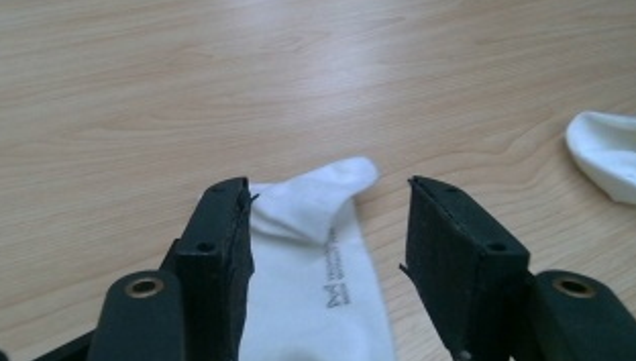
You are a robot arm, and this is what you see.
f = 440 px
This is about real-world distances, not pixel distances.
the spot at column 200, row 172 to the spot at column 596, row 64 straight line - 0.316 metres
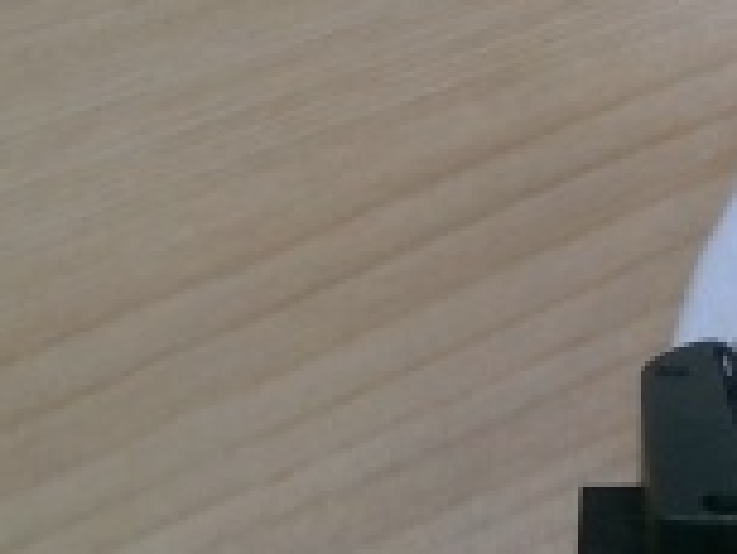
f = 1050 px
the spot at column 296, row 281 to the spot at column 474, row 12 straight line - 0.061 metres
